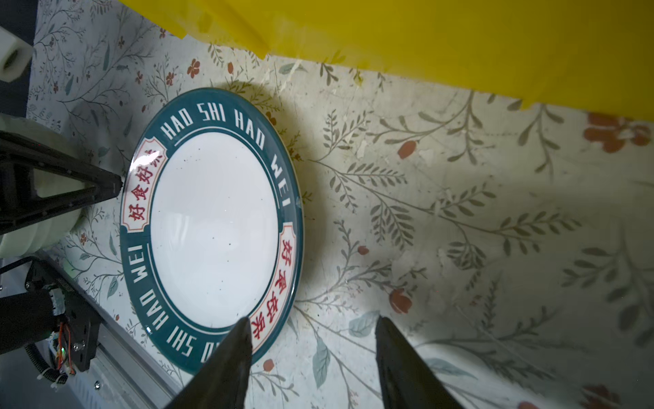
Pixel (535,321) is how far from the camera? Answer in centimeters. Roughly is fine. Estimated at 10 centimeters.
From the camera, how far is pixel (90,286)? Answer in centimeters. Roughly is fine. Roughly 30 centimeters from the viewpoint.
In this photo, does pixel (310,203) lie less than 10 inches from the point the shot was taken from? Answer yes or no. Yes.
